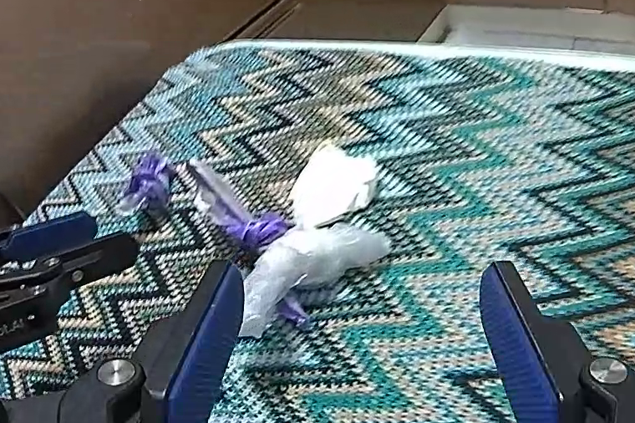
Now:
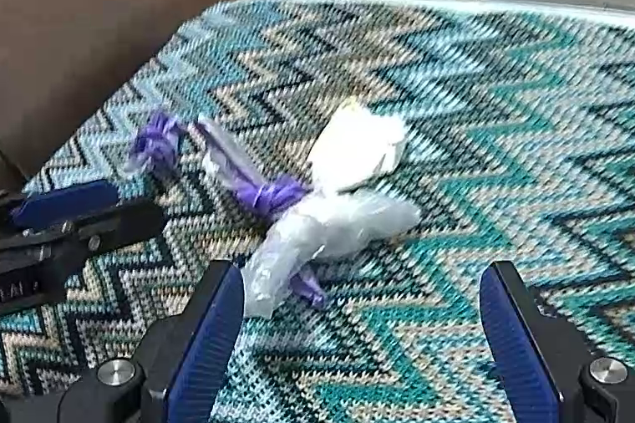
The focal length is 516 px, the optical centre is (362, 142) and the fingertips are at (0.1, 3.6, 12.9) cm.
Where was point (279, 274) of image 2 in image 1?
[267, 299]
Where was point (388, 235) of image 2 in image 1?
[362, 263]
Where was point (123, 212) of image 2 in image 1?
[107, 243]
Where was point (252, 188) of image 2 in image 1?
[240, 224]
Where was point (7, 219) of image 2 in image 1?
out of view
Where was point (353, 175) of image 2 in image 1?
[330, 211]
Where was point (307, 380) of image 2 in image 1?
[294, 392]
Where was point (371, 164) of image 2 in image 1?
[346, 201]
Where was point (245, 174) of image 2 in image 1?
[233, 211]
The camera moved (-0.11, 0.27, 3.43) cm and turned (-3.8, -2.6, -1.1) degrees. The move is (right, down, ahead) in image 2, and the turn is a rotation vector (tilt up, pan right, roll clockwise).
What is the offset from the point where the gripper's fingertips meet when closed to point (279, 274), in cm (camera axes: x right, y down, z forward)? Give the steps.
Match in image 1: (267, 299)
Lens distortion: too large to triangulate
Depth by eye ≈ 22.9 cm
Right of the camera ≈ -3.8 cm
Down from the camera ≈ 6.1 cm
From the fingertips = (right, down, depth) - fingertips = (-3.8, 6.1, 22.9) - (0.1, 3.6, 12.9) = (-3.9, 2.5, 10.0) cm
Between the fingers? no
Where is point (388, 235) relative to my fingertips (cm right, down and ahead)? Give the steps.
Match in image 1: (362, 263)
Lens distortion: small
With the camera's turn undone = (362, 263) rotated by (3.8, 2.6, 1.1) degrees = (383, 228)
Disparity in y = 228 - 235 = -7 px, too small to triangulate
Depth by eye ≈ 25.9 cm
Right of the camera = (x - centre x) · depth / focal length = (388 - 362) · 25.9 / 516 = 1.3 cm
Down from the camera = (y - centre y) · depth / focal length = (235 - 142) · 25.9 / 516 = 4.7 cm
From the fingertips = (right, down, depth) - fingertips = (1.3, 4.7, 25.9) - (0.1, 3.6, 12.9) = (1.2, 1.1, 13.0) cm
Between the fingers? no
